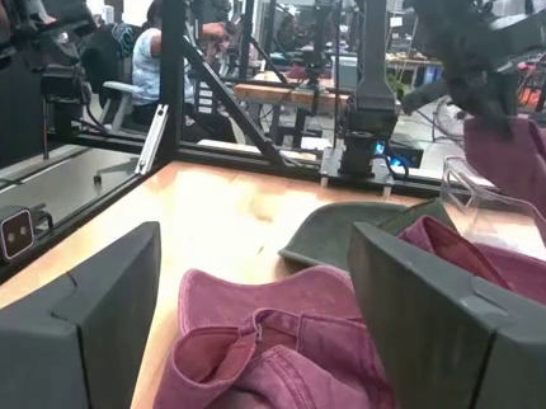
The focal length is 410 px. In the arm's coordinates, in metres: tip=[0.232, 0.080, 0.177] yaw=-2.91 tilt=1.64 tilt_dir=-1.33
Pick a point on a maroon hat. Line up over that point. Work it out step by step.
Maroon hat: pixel (545, 282)
Where the gripper would land: below the picture
Error right in the picture ≈ 0.323 m
Error up in the picture ≈ 0.251 m
Picture right, in the arm's axes = (cos(yaw), sin(yaw)) = (cos(-2.91), sin(-2.91)) = (-0.973, -0.230)
Picture up, in the arm's axes = (-sin(yaw), cos(yaw)) = (0.230, -0.973)
Move = error right * picture right + error up * picture up = 0.323 * (-0.973, -0.230) + 0.251 * (0.230, -0.973) = (-0.257, -0.319) m
Goal = tip + move = (0.232, 0.080) + (-0.257, -0.319) = (-0.025, -0.239) m
Length of the move = sqrt((-0.257)^2 + (-0.319)^2) = 0.410 m
Already lined up (within 0.02 m)? 0.410 >= 0.02, so no
